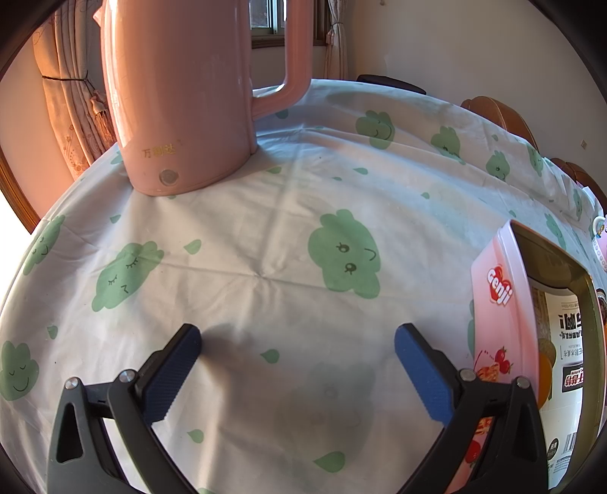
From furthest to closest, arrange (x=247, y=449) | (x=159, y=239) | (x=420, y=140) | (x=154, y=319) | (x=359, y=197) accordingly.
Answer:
(x=420, y=140), (x=359, y=197), (x=159, y=239), (x=154, y=319), (x=247, y=449)

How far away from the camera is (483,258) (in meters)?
0.12

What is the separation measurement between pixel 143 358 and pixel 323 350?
9.8cm

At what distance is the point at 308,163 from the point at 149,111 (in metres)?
0.14

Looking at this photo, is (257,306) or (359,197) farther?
(359,197)

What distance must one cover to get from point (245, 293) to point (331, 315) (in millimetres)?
47

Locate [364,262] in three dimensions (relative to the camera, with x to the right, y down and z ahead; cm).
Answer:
(4.0, 0.2, 13.6)

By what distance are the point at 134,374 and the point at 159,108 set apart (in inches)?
6.62

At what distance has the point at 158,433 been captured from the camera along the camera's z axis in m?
0.07

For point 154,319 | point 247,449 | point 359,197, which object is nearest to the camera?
point 247,449

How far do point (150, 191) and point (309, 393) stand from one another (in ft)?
0.65

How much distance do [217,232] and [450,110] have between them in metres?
0.32

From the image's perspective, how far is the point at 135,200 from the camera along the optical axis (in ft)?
0.57

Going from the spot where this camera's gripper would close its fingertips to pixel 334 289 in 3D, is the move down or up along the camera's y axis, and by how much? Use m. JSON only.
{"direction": "up", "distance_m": 0.018}

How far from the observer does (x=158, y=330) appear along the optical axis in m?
0.11

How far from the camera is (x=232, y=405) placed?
88 millimetres

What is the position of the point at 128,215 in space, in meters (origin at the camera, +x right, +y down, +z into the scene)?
(-0.149, -0.039, 0.164)

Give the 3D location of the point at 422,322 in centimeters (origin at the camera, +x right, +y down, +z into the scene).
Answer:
(7.1, 3.5, 11.4)

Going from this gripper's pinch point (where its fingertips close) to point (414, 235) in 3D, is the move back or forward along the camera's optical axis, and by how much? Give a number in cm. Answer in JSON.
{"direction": "forward", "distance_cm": 1.9}

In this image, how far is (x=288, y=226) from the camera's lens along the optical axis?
0.15 m

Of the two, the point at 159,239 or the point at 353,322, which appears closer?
the point at 353,322

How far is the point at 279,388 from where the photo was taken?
94mm

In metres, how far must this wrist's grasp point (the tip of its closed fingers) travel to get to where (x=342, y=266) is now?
0.04

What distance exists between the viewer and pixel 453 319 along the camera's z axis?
0.373 ft

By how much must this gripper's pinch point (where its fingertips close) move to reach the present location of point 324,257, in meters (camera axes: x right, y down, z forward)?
(0.017, -0.036, 0.007)

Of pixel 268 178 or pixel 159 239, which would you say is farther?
pixel 268 178

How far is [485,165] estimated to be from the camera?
0.21m
